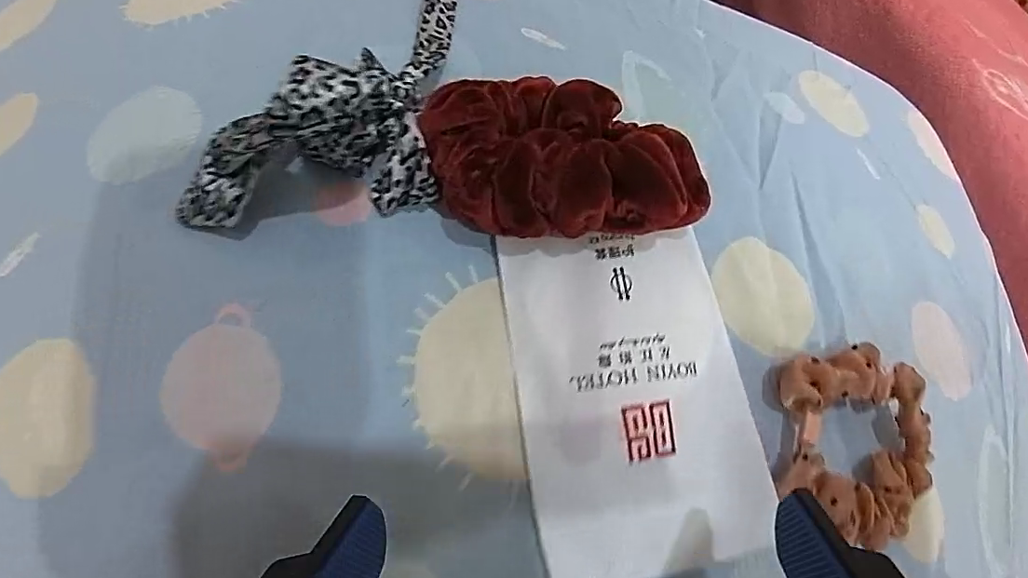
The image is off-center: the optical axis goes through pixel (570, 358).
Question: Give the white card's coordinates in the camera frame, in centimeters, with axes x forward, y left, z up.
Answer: (15.7, -2.1, -3.9)

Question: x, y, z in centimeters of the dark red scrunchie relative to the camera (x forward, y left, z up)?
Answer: (14.7, 1.1, 4.8)

